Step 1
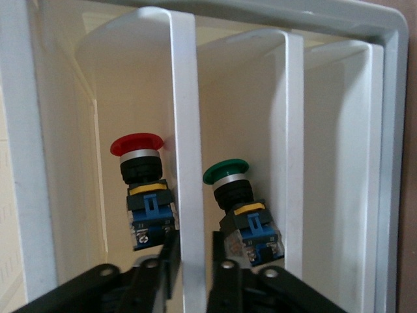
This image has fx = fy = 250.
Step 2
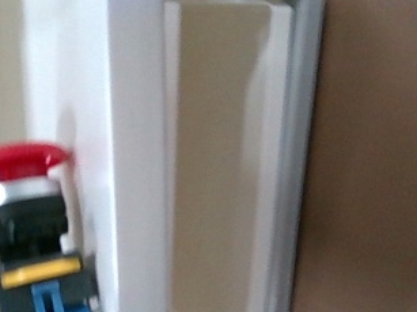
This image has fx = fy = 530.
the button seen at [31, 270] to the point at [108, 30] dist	87 mm
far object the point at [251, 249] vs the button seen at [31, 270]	The point at [251, 249]
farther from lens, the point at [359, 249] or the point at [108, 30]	The point at [359, 249]
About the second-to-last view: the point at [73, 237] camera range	146 mm
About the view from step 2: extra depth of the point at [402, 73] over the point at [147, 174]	136 mm
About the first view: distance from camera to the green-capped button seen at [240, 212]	174 mm
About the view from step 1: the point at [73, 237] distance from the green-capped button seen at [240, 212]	104 mm
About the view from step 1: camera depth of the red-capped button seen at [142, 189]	166 mm
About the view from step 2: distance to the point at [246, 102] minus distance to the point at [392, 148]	61 mm
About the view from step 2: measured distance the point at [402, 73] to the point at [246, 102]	96 mm
